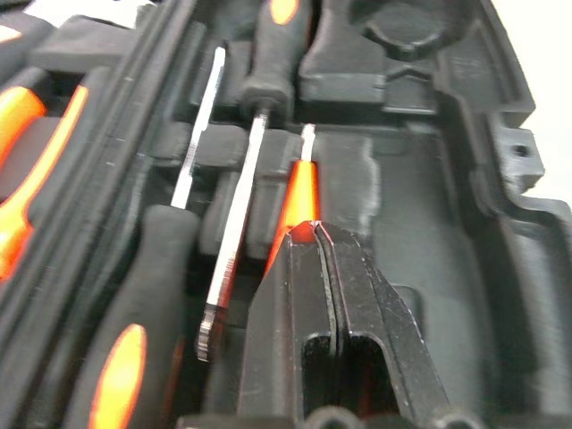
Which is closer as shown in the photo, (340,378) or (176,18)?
(340,378)

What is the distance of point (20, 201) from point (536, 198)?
0.164 meters

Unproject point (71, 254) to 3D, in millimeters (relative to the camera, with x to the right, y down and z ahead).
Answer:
(-63, 11, 103)

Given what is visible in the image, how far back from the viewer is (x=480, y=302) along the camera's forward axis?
0.108 metres

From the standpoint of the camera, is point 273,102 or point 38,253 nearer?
point 38,253

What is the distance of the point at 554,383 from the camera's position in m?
0.083

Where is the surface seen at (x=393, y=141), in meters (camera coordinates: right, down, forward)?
(0.044, -0.030, 0.144)

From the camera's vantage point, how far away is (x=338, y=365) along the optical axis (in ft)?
0.205

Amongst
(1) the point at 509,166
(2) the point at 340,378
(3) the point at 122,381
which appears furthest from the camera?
(1) the point at 509,166

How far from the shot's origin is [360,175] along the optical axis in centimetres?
11.9

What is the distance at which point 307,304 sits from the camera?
0.065 m

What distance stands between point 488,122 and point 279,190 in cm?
7.6

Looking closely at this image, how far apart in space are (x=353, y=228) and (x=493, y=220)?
1.72 inches

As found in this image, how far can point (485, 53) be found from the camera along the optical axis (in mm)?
144

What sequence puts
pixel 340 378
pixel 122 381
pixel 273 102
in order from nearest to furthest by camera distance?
pixel 340 378 < pixel 122 381 < pixel 273 102

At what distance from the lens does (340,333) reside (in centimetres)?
6.1

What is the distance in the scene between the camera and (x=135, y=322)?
9.6cm

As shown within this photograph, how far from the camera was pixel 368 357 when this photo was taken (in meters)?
0.061

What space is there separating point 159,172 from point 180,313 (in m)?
0.053

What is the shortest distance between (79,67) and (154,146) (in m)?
0.063

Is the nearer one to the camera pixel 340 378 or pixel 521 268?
pixel 340 378

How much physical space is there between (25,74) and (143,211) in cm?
9.5

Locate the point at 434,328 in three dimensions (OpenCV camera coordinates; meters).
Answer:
(0.045, 0.034, 0.106)
